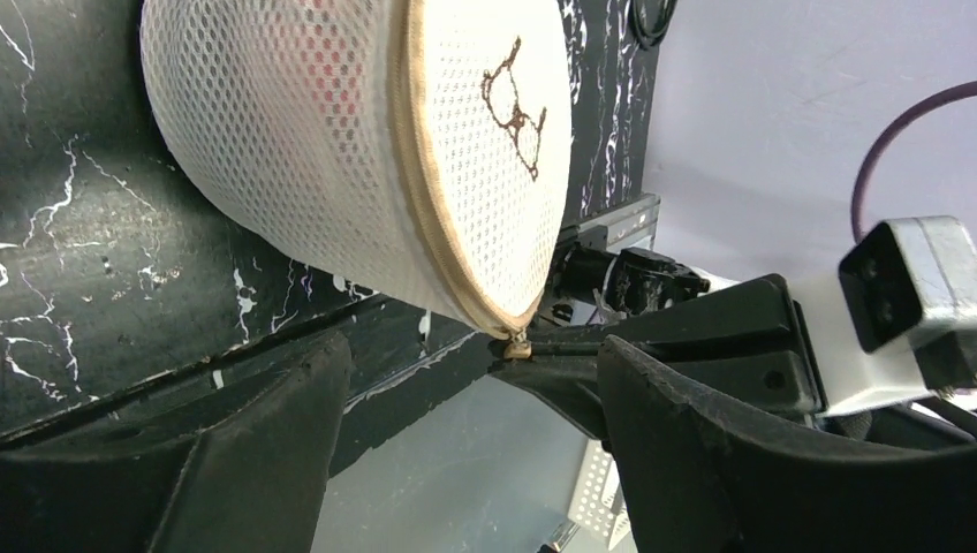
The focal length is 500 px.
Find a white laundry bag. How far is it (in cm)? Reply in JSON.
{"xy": [364, 115], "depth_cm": 14.7}
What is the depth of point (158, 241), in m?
0.234
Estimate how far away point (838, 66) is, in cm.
58.2
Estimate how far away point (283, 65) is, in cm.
15.4
